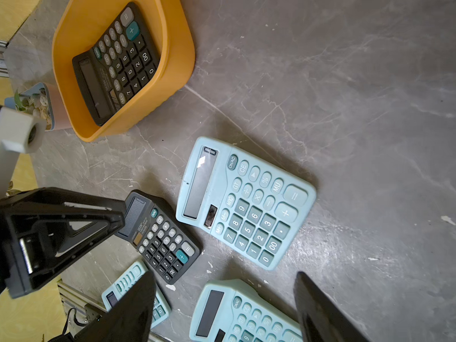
Is the boxed black calculator at pixel (117, 62) to the gripper's left or to its right? Answer: Left.
To reach the shallow orange-yellow plastic storage box at pixel (177, 65), how far do I go left or right, up or down, forward or back? In m, please. Answer: 0.05 meters left, then 0.09 meters up, then 0.19 meters forward.
Going 0.4 meters along the direction the fingers point: short of the boxed black calculator at pixel (117, 62) still? Answer: No.
In the gripper's own coordinates, how far up or down is the boxed black calculator at pixel (117, 62) from its approach axis? In m, please. Answer: 0.10 meters up.
